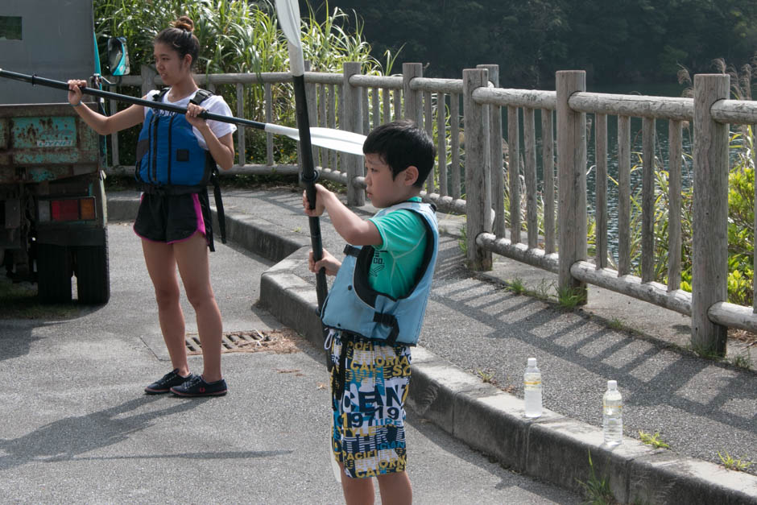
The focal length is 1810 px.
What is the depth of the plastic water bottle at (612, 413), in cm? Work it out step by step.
Edges: (612, 380), (612, 447)
Physical size ≈ 24.0 cm
Size in pixels = 447 − 380 = 67 px
Depth = focal length × physical size ÷ size in pixels = 1810 × 24.0 ÷ 67 = 648.4 cm
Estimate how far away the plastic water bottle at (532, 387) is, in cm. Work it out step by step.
Edges: (531, 357), (533, 418)
Physical size ≈ 23.7 cm
Size in pixels = √((533 − 531)² + (418 − 357)²) = 61 px
Depth = focal length × physical size ÷ size in pixels = 1810 × 23.7 ÷ 61 = 703.2 cm
